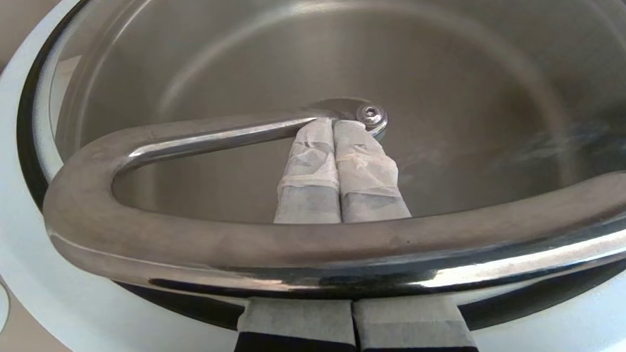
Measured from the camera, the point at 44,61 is 8 inches away.
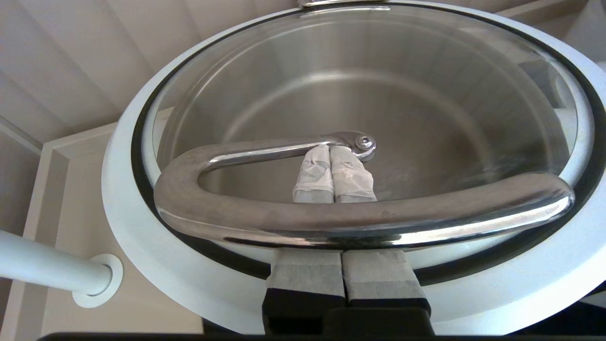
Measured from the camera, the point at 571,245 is 5 inches away.
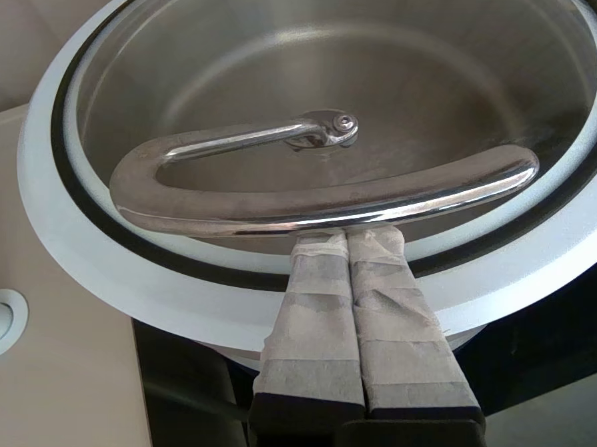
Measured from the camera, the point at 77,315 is 13 inches away.
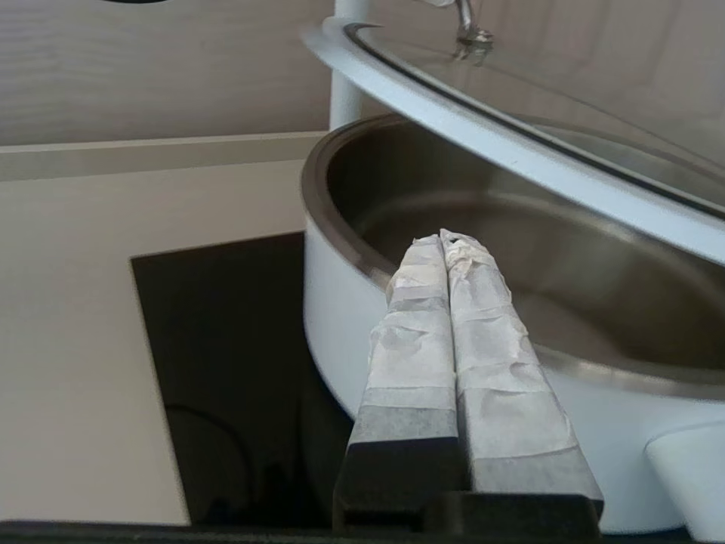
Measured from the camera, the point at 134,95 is 21 inches away.
